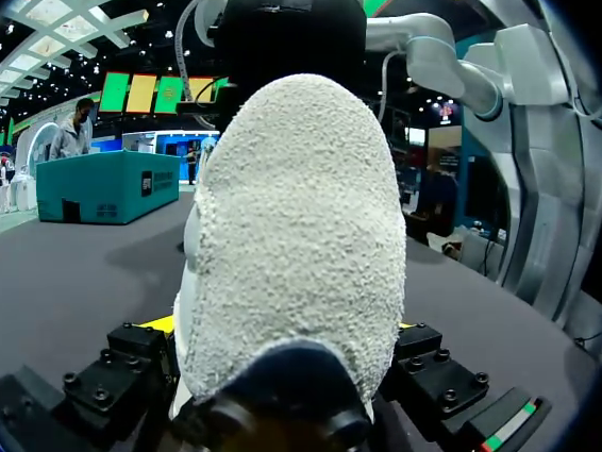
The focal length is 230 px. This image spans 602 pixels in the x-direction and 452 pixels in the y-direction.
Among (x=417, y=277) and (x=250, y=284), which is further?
(x=417, y=277)

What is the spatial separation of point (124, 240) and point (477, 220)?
1.568 meters

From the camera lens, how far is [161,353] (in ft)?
0.191

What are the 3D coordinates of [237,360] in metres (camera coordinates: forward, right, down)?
(0.046, -0.015, 0.033)

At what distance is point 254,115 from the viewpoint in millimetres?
59

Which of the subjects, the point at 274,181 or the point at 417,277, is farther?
the point at 417,277

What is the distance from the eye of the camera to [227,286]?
0.166 feet

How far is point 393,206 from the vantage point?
2.46 inches

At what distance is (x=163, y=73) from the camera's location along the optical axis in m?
3.971

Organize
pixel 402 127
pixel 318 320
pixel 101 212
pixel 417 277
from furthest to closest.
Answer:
pixel 402 127 → pixel 101 212 → pixel 417 277 → pixel 318 320

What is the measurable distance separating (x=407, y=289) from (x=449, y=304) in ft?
0.179

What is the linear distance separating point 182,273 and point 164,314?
0.236ft

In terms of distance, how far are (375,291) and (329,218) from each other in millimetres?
22

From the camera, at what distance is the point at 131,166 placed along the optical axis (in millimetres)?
326

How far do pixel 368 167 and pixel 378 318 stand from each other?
0.042 meters

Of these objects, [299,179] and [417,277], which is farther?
[417,277]

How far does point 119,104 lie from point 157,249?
6373 millimetres

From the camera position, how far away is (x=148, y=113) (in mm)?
4167

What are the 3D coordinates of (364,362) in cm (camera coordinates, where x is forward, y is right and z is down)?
(5.1, 1.8, 3.6)

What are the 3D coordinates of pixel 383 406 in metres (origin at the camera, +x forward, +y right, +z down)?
(0.082, 0.045, 0.091)

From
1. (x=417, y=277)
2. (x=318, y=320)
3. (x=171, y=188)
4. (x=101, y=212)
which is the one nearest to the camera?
(x=318, y=320)

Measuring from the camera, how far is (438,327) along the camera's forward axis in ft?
0.521

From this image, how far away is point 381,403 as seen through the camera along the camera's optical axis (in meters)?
0.084
